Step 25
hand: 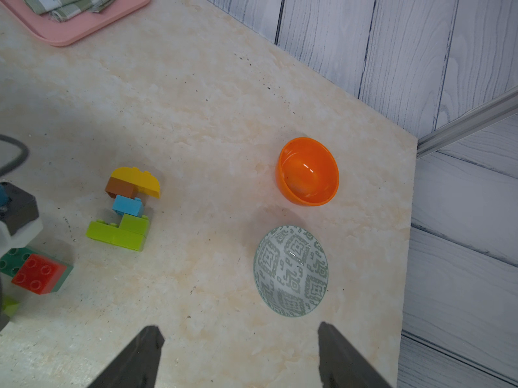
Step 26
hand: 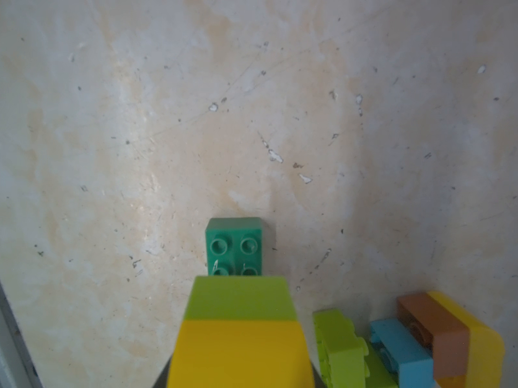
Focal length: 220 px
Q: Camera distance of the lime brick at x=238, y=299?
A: 7.0 centimeters.
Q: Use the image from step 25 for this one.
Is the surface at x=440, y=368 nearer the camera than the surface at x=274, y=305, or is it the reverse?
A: The surface at x=274, y=305.
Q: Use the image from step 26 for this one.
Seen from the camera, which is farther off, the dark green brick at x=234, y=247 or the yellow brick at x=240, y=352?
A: The dark green brick.
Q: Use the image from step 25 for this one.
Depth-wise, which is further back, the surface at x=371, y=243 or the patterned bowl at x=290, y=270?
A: The surface at x=371, y=243.
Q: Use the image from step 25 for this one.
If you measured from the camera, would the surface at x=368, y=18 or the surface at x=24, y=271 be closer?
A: The surface at x=24, y=271.
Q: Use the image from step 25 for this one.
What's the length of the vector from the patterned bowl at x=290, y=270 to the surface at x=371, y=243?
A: 18.8 centimeters.
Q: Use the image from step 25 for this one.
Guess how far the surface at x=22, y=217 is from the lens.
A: 17.4 centimeters.
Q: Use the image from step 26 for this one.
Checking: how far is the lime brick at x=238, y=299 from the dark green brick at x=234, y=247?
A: 5.1 centimeters.
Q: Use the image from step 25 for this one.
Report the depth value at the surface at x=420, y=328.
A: 41.0 centimeters.
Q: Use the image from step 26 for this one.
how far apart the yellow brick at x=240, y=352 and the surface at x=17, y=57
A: 17.2 centimeters.
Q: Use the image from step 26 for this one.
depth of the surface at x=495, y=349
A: 13.1 centimeters.
